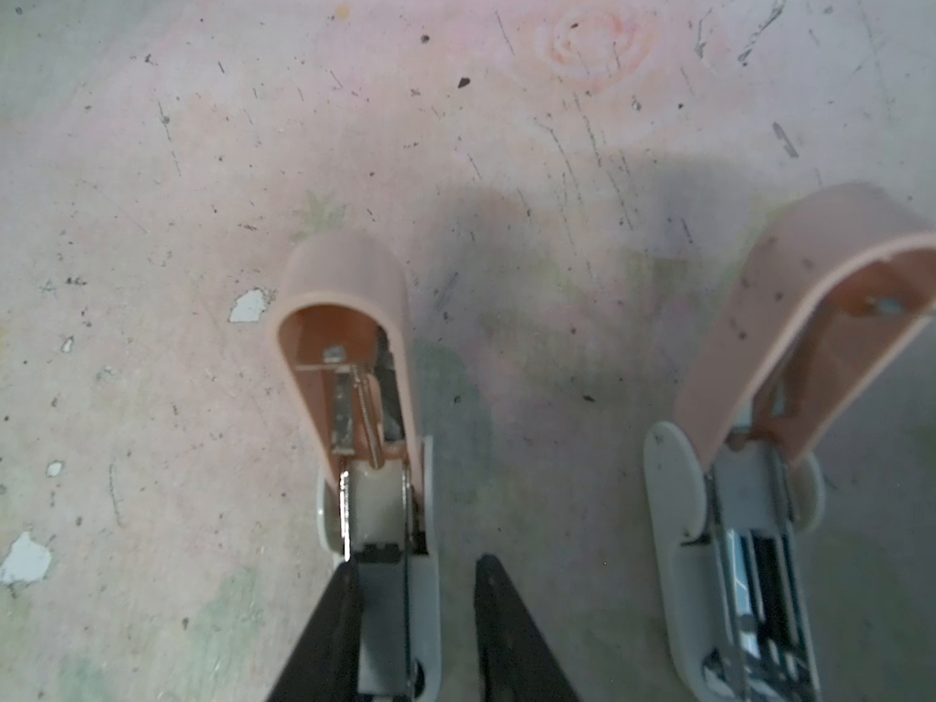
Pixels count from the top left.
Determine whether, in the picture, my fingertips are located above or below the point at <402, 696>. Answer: Above
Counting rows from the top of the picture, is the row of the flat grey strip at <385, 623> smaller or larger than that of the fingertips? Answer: Larger
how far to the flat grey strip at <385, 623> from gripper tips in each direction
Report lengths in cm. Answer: Left by 0.5 cm, down by 1.2 cm, back by 0.1 cm
